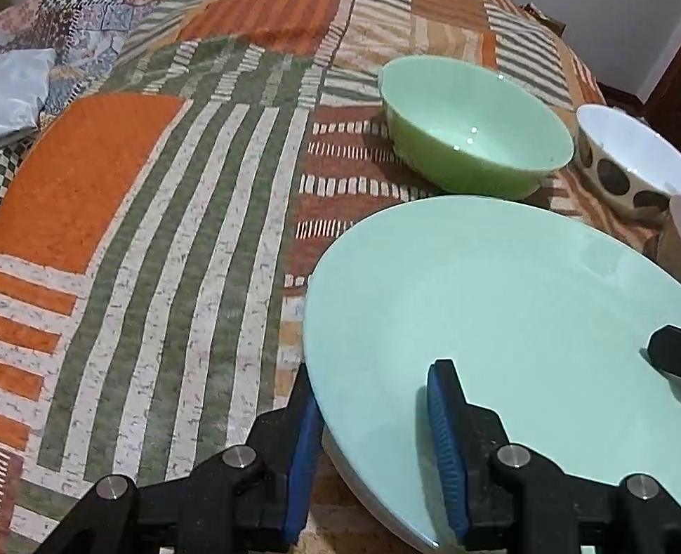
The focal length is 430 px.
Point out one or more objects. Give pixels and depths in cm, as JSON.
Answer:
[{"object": "mint green plate", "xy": [526, 318], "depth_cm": 15.5}, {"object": "white spotted bowl", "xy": [638, 156], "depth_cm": 34.7}, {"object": "green bowl", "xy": [477, 132], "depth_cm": 31.9}, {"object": "table", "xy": [133, 248], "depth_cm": 21.5}]

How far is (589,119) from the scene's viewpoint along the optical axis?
336 millimetres

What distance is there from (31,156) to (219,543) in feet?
1.069

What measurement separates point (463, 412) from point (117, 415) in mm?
146

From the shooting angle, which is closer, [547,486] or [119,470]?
[547,486]

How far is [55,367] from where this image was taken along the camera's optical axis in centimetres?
16.8

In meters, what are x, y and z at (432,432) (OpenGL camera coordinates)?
(0.022, -0.039, -0.101)

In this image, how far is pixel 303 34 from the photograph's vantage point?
0.405m

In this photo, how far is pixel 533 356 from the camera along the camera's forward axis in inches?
5.63

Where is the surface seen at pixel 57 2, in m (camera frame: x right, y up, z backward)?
(-0.657, 0.602, -0.666)

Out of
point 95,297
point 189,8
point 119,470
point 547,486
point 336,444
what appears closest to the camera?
point 547,486

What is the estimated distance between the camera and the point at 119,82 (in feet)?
1.081

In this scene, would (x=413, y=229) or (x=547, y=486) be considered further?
(x=413, y=229)

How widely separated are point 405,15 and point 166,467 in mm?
550

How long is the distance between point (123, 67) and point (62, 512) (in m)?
0.390

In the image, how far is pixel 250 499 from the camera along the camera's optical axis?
7.2cm

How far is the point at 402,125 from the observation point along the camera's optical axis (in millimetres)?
242

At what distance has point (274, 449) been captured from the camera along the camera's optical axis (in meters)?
0.085
